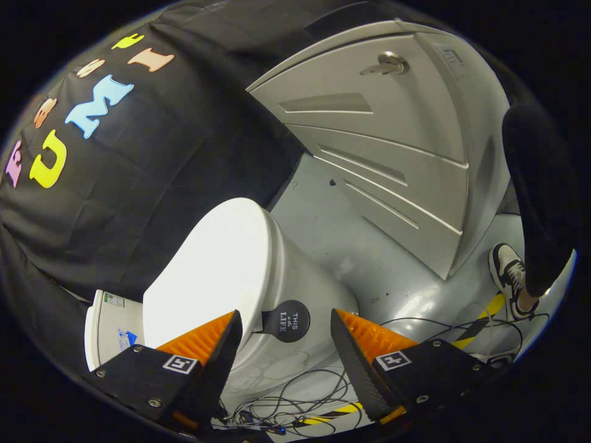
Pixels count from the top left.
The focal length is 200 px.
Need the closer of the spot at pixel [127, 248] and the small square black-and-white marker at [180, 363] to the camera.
The small square black-and-white marker at [180, 363].
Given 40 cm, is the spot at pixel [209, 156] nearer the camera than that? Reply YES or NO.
NO.
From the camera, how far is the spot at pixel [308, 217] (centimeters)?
74.0 cm.
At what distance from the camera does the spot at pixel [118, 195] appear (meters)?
0.649 m.
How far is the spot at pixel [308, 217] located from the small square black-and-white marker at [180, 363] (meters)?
0.699 m.
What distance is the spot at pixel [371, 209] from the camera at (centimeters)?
42.0 cm.
